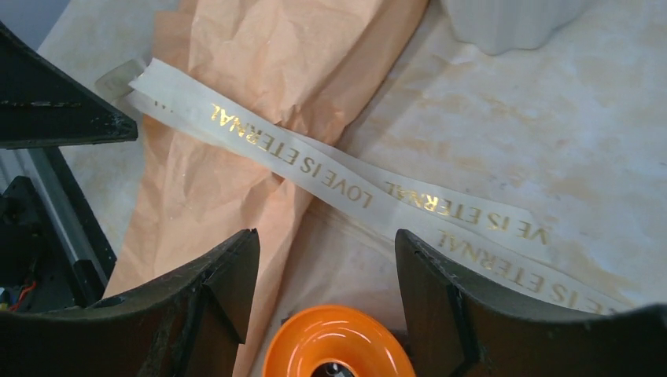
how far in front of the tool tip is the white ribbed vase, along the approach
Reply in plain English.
Estimated 111 mm.
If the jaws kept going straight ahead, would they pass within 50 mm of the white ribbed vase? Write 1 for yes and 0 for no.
0
